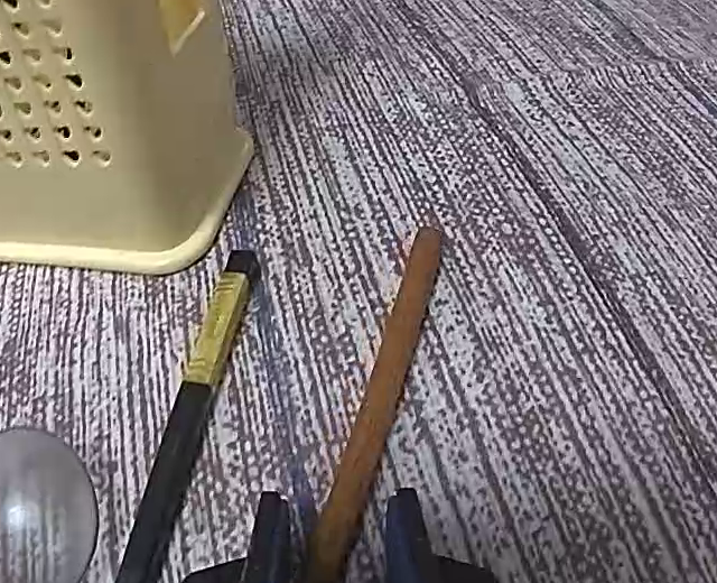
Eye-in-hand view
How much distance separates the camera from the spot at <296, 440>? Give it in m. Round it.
0.14 m
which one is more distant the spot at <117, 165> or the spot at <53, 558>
The spot at <117, 165>
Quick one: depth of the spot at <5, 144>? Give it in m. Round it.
0.15 m
